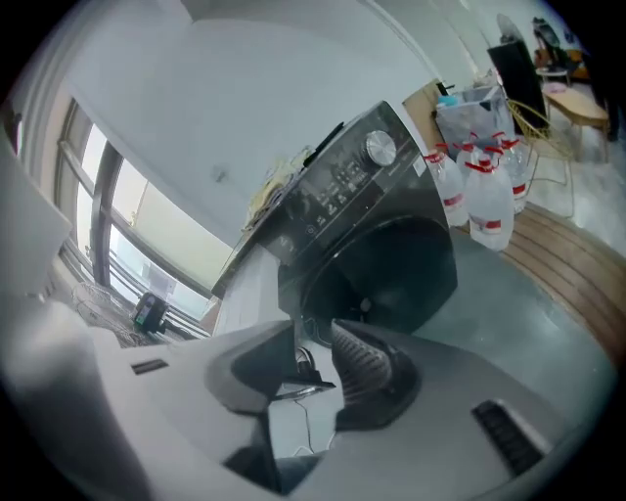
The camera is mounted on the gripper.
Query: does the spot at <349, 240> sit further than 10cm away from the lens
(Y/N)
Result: Y
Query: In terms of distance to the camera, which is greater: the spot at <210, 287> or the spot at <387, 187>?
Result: the spot at <210, 287>
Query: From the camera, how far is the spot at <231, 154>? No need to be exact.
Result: 77cm
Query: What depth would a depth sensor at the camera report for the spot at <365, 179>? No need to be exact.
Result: 25cm
